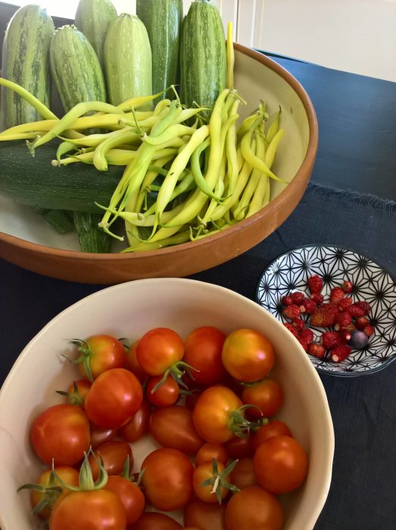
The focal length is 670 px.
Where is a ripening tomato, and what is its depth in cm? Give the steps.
Pixel: (167, 478)
Edges: (164, 447), (170, 510)
Size in pixels = √((170 - 164)² + (510 - 447)²) = 63 px
Physical size ≈ 4.4 cm
Distance from the camera = focal length · physical size / size in pixels = 670 · 4.4 / 63 = 46.8 cm
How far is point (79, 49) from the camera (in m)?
0.629
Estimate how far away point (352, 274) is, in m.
0.606
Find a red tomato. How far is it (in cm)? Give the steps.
Pixel: (60, 434)
Edges: (47, 463), (75, 405)
Size in pixels = √((75 - 47)² + (463 - 405)²) = 64 px
Physical size ≈ 4.6 cm
Distance from the camera = focal length · physical size / size in pixels = 670 · 4.6 / 64 = 48.2 cm
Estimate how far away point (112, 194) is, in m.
0.598
